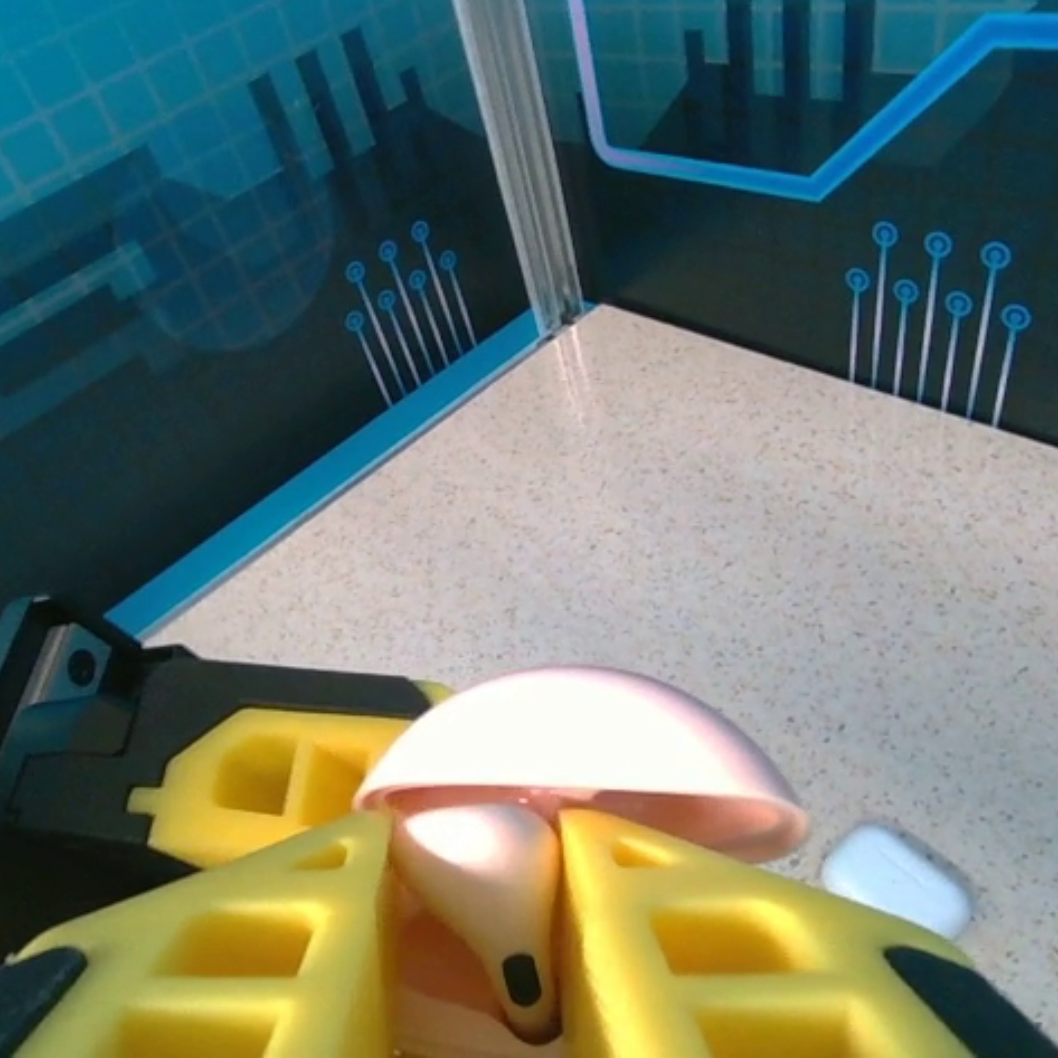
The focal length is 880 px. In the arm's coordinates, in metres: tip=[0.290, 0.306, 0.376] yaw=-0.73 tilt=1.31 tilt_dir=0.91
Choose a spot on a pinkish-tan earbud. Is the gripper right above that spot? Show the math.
Pinkish-tan earbud: at (479, 868)
Going straight down, the gripper lands at: (477, 855)
Error right in the image ≈ 0.002 m
Error up in the image ≈ -0.007 m
Image right, in the arm's axes = (cos(yaw), sin(yaw)) = (cos(-0.73), sin(-0.73)) = (0.745, -0.667)
Image up, in the arm's axes = (-sin(yaw), cos(yaw)) = (0.667, 0.745)
Move = error right * image right + error up * image up = 0.002 * (0.745, -0.667) + (-0.007) * (0.667, 0.745) = (-0.003, -0.007) m
Goal = tip + move = (0.290, 0.306) + (-0.003, -0.007) = (0.287, 0.299) m
Distance to move = sqrt((-0.003)^2 + (-0.007)^2) = 0.008 m
Lined up (within 0.02 m)? 0.008 < 0.02, so yes
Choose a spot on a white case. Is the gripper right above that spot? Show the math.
White case: at (898, 875)
Going straight down, the gripper lands at: (477, 855)
Error right in the image ≈ 0.115 m
Error up in the image ≈ 0.146 m, after correcting for the viewing angle (in raw pixels, the point is below the landing spot)
Image right, in the arm's axes = (cos(yaw), sin(yaw)) = (cos(-0.73), sin(-0.73)) = (0.745, -0.667)
Image up, in the arm's axes = (-sin(yaw), cos(yaw)) = (0.667, 0.745)
Move = error right * image right + error up * image up = 0.115 * (0.745, -0.667) + 0.146 * (0.667, 0.745) = (0.183, 0.032) m
Goal = tip + move = (0.290, 0.306) + (0.183, 0.032) = (0.473, 0.338) m
Distance to move = sqrt(0.183^2 + 0.032^2) = 0.186 m
Lined up (within 0.02 m)? 0.186 >= 0.02, so no
